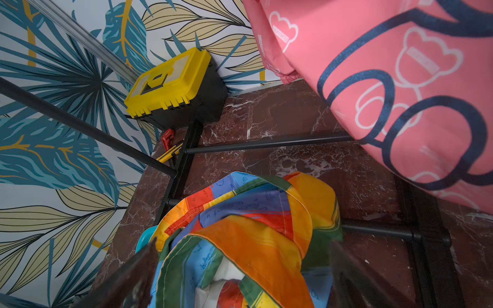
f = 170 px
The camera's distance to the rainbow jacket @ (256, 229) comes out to 17 cm.
